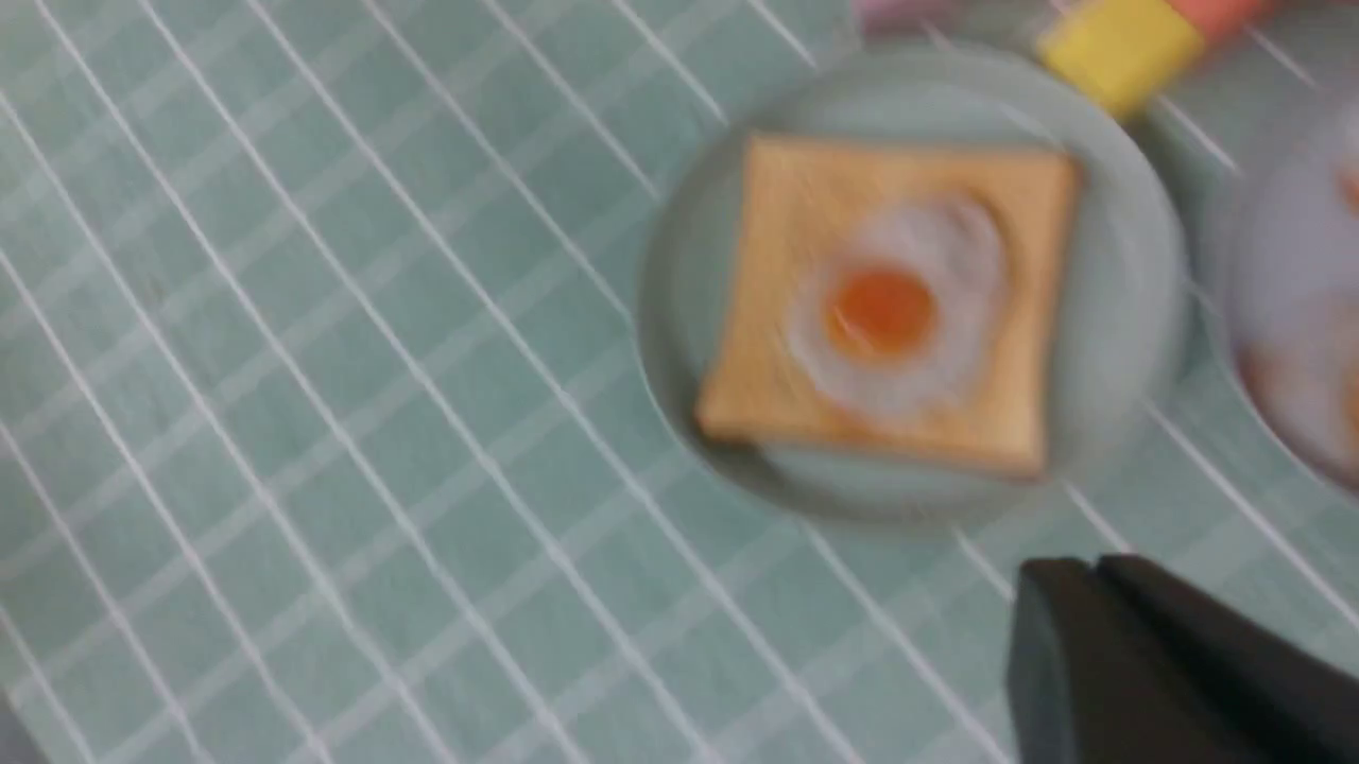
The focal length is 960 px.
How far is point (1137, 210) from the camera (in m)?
0.339
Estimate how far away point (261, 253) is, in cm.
41.7
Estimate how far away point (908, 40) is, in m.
0.369
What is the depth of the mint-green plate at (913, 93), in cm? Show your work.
Physical span ~ 19.8 cm
Opposite edges: (641, 275), (1184, 290)
Apparent span = sqrt((1184 - 641)**2 + (290 - 275)**2) = 543 px
Distance = focal length * physical span / apparent span = 960 * 19.8 / 543 = 35.0 cm
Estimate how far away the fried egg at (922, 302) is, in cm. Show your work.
Physical span ~ 7.9 cm
Opposite edges: (821, 393), (998, 235)
Apparent span = sqrt((998 - 821)**2 + (393 - 235)**2) = 237 px
Distance = focal length * physical span / apparent span = 960 * 7.9 / 237 = 32.0 cm
